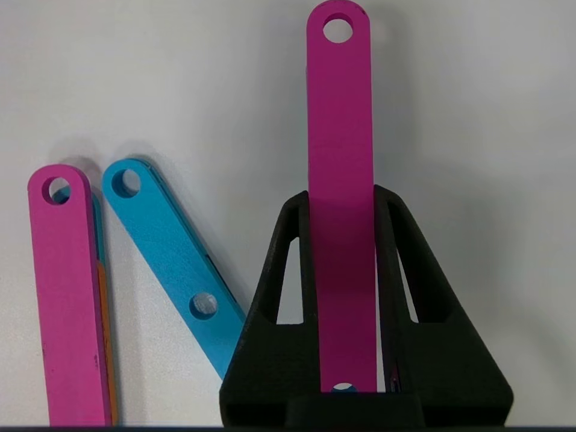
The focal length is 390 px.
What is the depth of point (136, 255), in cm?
14.5
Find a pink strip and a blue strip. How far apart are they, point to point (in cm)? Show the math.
Pink strip: at (69, 299), depth ≈ 13.4 cm
Blue strip: at (175, 270), depth ≈ 13.8 cm
Gap in the image plane ≈ 3.7 cm
Depth gap = 13.8 - 13.4 = 0.4 cm
Straight-line distance = √(gap in the image plane² + depth gap²) = √(3.7² + 0.4²) = 3.7 cm
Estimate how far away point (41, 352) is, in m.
0.15
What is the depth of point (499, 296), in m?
0.15
